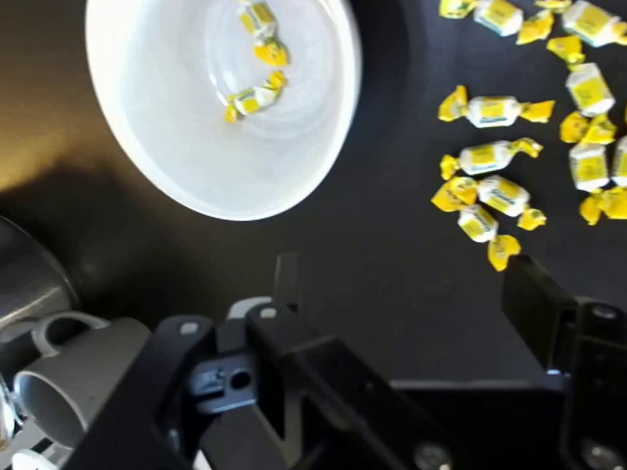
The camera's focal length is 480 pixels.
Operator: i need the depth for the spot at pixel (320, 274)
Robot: About 14.5 inches from the camera.
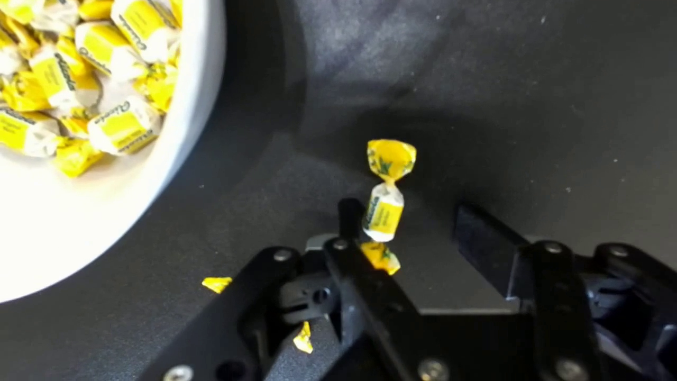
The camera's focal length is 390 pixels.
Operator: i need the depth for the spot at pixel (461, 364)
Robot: About 3.1 inches from the camera.
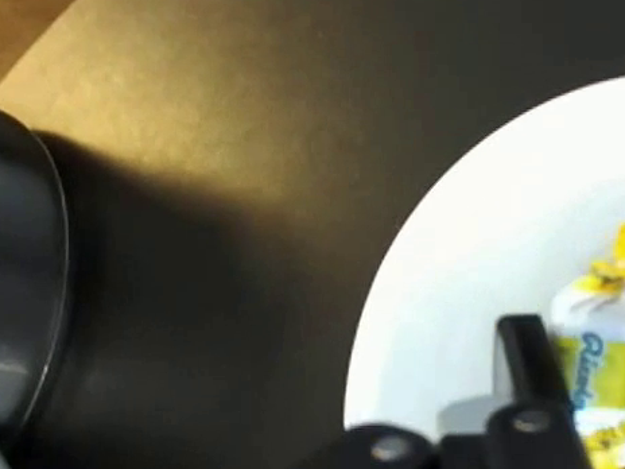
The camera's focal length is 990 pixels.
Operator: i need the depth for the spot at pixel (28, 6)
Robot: About 86.8 inches from the camera.
